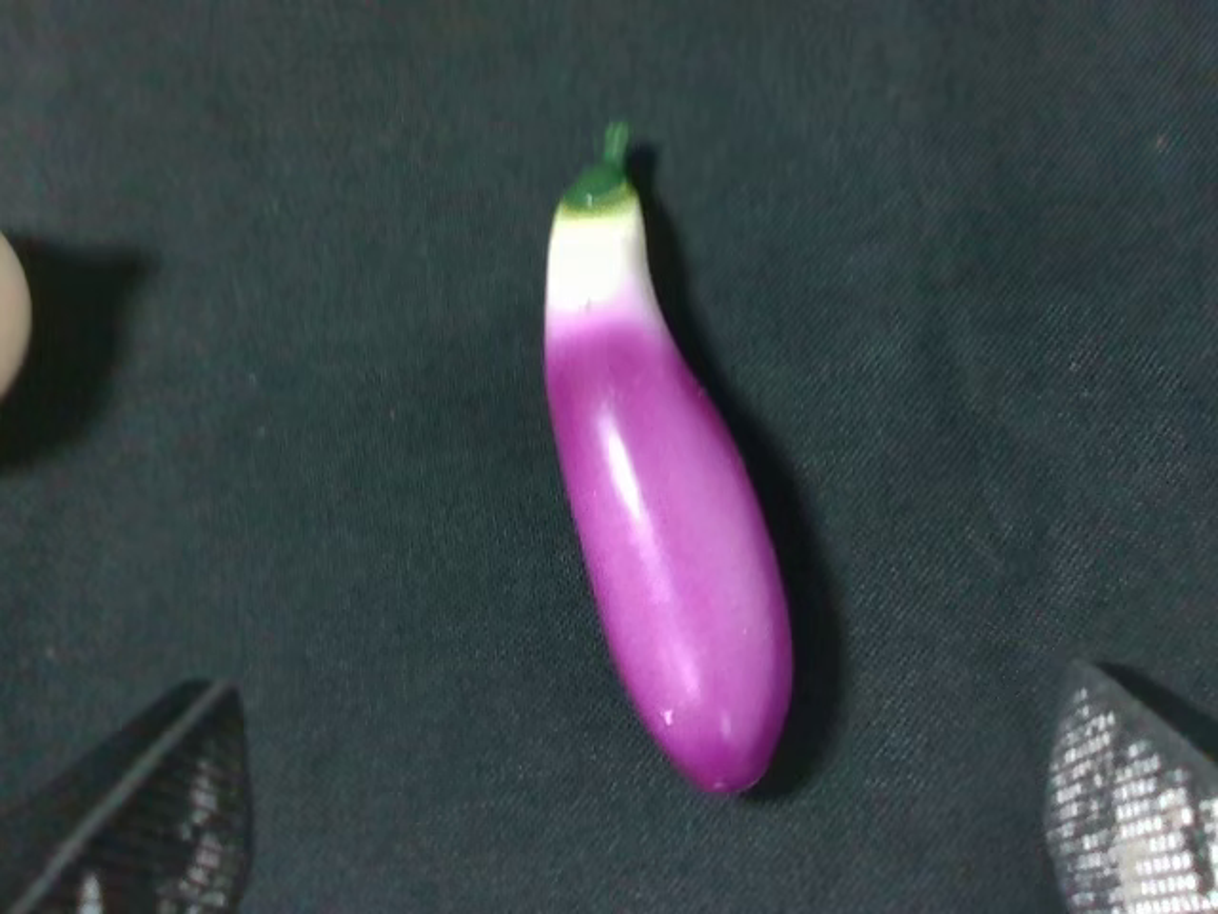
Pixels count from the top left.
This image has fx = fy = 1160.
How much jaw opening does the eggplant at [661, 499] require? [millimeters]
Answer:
Something like 47 millimeters.
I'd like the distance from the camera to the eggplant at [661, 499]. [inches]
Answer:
Around 11.7 inches.
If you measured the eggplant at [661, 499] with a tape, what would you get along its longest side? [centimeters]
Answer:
It measures roughly 18.4 centimeters.
